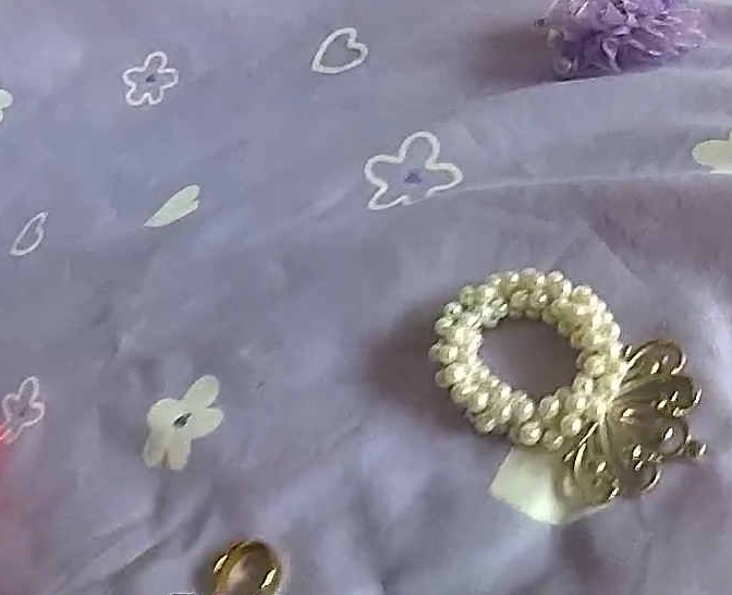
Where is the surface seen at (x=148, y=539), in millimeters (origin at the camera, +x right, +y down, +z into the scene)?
(-78, 87, 221)

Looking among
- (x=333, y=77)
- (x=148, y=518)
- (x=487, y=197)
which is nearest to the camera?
(x=148, y=518)

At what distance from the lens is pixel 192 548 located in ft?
0.690

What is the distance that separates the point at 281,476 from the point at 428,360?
6.2cm

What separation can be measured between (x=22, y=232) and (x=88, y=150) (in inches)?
3.05

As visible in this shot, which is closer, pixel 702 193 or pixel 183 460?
pixel 702 193

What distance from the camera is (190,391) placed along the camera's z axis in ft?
0.872

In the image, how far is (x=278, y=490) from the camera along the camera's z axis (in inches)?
8.29

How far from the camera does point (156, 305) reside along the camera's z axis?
0.316 meters

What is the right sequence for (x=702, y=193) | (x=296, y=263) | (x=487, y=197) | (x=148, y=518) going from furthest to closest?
(x=296, y=263), (x=487, y=197), (x=148, y=518), (x=702, y=193)

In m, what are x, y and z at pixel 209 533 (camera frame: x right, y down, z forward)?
(-0.052, 0.079, 0.211)

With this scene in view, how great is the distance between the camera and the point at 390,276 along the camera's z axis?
25.3 centimetres

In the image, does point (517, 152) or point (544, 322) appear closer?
point (544, 322)

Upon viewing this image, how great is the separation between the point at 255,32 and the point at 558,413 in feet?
1.175

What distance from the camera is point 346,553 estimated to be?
0.608 feet

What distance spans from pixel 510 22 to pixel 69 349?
0.307 metres

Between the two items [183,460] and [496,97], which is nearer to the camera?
[183,460]

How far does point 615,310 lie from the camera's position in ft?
0.650

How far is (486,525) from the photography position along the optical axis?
17.4cm

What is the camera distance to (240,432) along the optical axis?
237mm

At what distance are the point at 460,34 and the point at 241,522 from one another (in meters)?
0.290

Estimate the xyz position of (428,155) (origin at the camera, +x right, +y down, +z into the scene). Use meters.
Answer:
(0.029, -0.064, 0.297)

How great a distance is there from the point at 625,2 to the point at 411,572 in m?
0.259
